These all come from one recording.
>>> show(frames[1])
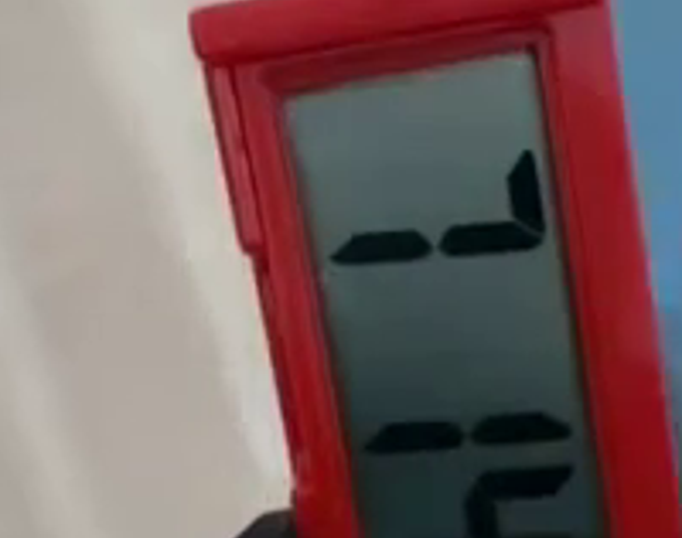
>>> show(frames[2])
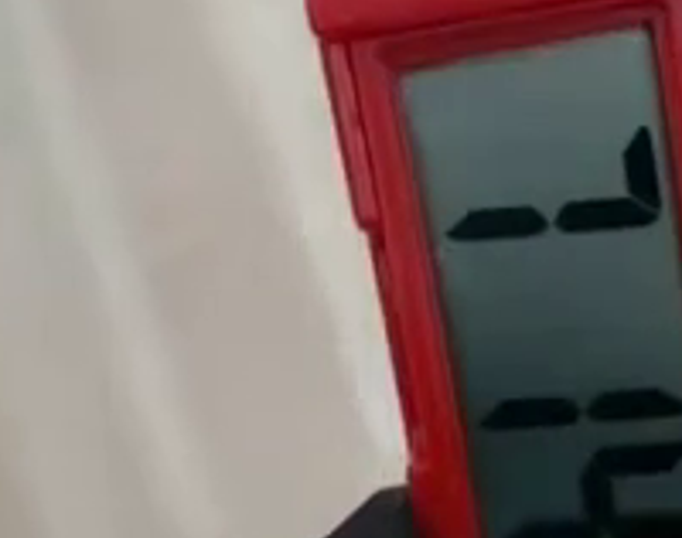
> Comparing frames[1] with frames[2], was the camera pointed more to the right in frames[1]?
Yes.
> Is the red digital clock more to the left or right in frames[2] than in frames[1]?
Right.
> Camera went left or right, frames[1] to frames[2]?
Left.
